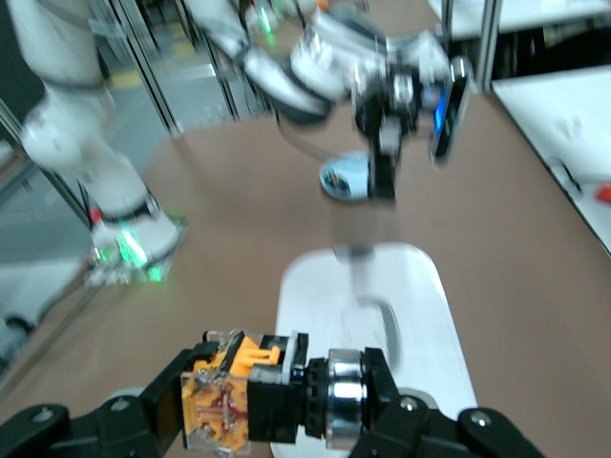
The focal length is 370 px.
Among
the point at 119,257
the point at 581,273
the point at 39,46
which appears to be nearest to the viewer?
the point at 39,46

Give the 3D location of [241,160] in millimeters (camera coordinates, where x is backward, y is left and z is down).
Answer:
(-1206, 218, -228)

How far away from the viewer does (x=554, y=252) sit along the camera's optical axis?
737 millimetres

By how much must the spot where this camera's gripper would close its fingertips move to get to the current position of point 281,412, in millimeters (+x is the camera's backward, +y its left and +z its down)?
(43, -2, 0)

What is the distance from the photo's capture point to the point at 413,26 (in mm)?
2040

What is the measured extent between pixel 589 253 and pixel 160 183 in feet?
3.759

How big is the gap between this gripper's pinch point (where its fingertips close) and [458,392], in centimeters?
47.9

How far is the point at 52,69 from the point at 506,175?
1.012 meters

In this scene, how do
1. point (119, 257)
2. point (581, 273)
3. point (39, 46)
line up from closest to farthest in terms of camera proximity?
1. point (39, 46)
2. point (581, 273)
3. point (119, 257)

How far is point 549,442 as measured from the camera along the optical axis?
502mm

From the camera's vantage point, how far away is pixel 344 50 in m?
0.498

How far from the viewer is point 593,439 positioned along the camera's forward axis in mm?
497

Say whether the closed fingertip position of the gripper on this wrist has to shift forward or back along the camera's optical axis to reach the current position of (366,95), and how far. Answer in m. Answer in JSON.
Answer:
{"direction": "forward", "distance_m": 0.293}

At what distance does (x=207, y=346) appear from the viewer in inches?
5.37

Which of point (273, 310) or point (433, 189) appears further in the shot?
point (433, 189)

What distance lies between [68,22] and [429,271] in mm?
781

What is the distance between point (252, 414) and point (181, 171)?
3.931 ft

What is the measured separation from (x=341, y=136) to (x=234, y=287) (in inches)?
25.89

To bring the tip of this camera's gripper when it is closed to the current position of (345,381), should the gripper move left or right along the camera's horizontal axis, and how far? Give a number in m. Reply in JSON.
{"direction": "right", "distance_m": 0.024}

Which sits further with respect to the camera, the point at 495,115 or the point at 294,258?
the point at 495,115

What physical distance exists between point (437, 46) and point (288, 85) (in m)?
0.210

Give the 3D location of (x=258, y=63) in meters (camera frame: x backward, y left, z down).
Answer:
(-0.558, 0.075, -0.254)

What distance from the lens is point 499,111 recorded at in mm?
1179

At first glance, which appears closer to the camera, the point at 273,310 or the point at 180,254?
the point at 273,310

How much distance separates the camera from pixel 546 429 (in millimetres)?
513

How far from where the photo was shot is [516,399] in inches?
21.58

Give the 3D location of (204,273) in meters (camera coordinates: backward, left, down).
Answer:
(-0.853, 0.238, 0.099)
